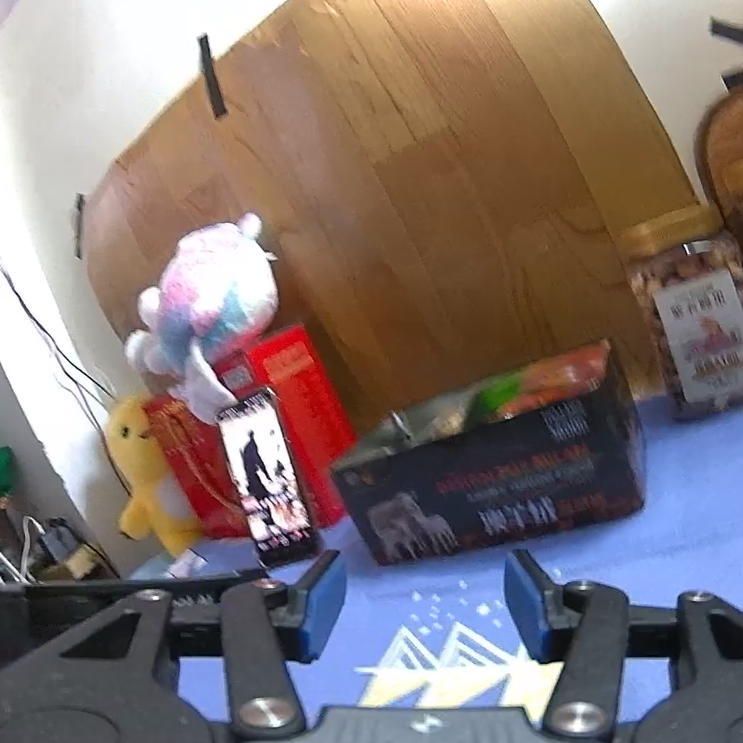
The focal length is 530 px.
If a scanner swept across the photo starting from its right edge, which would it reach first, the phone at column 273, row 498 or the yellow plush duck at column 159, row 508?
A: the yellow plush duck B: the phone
B
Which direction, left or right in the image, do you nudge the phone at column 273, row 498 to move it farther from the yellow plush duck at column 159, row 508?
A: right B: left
A
